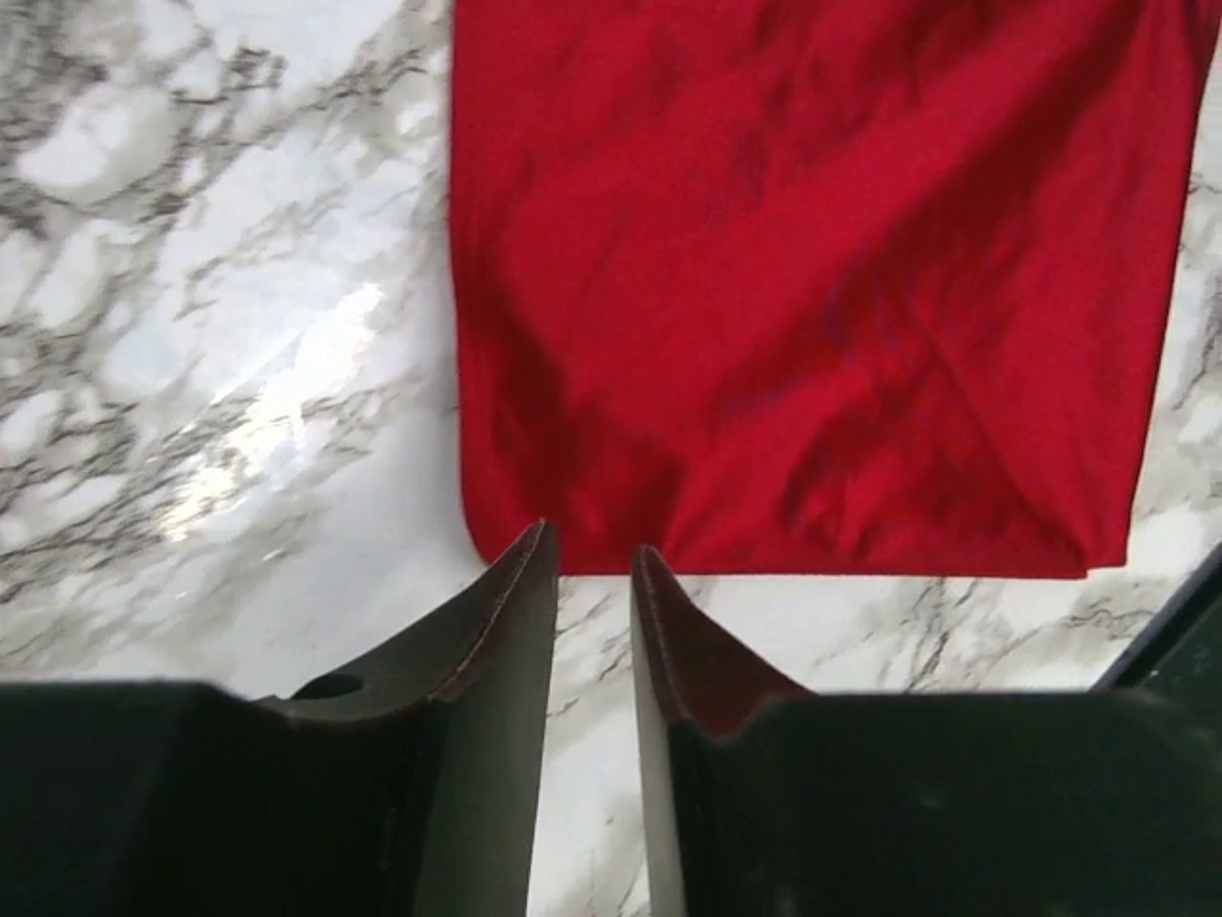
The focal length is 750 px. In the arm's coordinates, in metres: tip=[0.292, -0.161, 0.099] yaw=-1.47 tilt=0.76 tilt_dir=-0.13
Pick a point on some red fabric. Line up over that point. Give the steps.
Red fabric: at (812, 268)
Going straight down, the gripper lands at: (540, 495)
Gap right in the picture ≈ 0.085 m
Gap up in the picture ≈ 0.068 m
Picture right, in the arm's axes = (cos(yaw), sin(yaw)) = (cos(-1.47), sin(-1.47)) = (0.101, -0.995)
Picture up, in the arm's axes = (-sin(yaw), cos(yaw)) = (0.995, 0.101)
Move = gap right × picture right + gap up × picture up = 0.085 × (0.101, -0.995) + 0.068 × (0.995, 0.101) = (0.076, -0.078) m
Goal = tip + move = (0.292, -0.161) + (0.076, -0.078) = (0.368, -0.239) m
Distance to move = √(0.076² + (-0.078)²) = 0.109 m
Lined up to begin with (within 0.02 m)? 0.109 ≥ 0.02, so no
